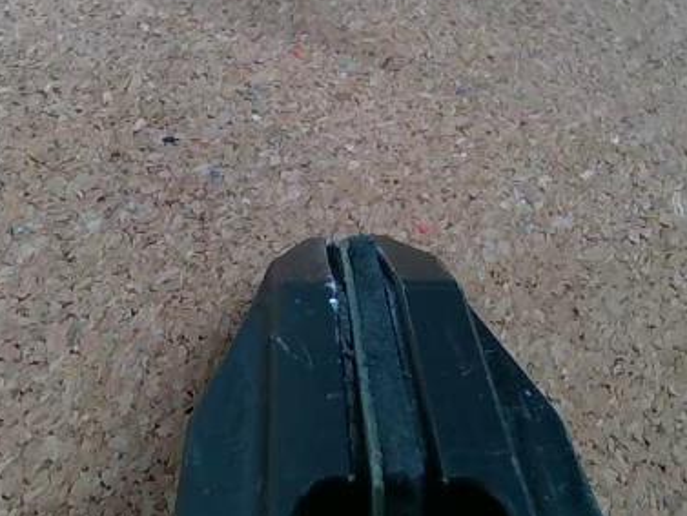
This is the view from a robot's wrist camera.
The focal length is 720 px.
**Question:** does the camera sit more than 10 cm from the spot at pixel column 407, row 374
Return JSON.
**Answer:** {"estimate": false}

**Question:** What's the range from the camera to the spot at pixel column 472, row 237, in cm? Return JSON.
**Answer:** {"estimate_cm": 11.8}

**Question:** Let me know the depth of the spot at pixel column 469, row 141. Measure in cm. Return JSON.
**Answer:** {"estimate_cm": 13.0}

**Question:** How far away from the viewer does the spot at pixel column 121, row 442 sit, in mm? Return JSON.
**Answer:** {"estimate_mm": 88}

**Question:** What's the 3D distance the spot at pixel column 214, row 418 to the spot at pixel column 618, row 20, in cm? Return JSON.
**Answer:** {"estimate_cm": 13.7}

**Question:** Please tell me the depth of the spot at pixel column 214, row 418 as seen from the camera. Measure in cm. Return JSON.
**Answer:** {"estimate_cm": 6.8}

